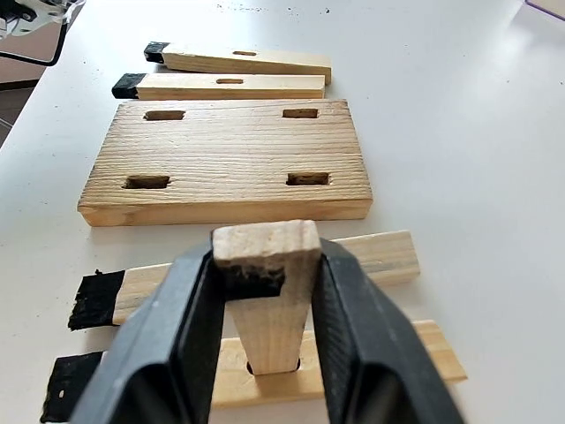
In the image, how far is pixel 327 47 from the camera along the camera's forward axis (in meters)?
0.383

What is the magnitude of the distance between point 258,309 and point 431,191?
22.8 centimetres

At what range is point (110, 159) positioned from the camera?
230 millimetres

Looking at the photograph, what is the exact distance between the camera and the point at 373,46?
38.3 cm

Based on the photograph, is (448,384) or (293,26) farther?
(293,26)

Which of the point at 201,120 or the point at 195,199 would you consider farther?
the point at 201,120

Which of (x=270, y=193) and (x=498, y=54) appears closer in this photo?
(x=270, y=193)

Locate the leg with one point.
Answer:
[311,375]

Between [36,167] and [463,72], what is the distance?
1.661ft

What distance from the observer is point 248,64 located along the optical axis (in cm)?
32.3

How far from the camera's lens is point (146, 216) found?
0.215 m

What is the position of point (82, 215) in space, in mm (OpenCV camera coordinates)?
(-152, -9, 213)

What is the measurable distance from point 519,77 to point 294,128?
333 mm

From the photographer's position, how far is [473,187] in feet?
0.824

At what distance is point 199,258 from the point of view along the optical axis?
7.5 centimetres

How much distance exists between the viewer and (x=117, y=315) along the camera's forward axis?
164 mm

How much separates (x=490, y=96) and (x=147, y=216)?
1.333 feet

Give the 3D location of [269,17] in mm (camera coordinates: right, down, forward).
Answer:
(-7, -338, 431)
